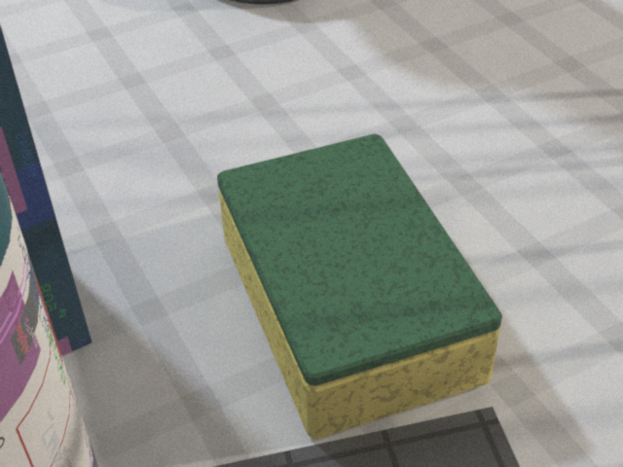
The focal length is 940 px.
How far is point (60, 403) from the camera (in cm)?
20.3
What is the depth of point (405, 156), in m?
0.42
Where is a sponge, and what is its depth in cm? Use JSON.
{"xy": [355, 284], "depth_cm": 31.8}
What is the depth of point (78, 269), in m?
0.38
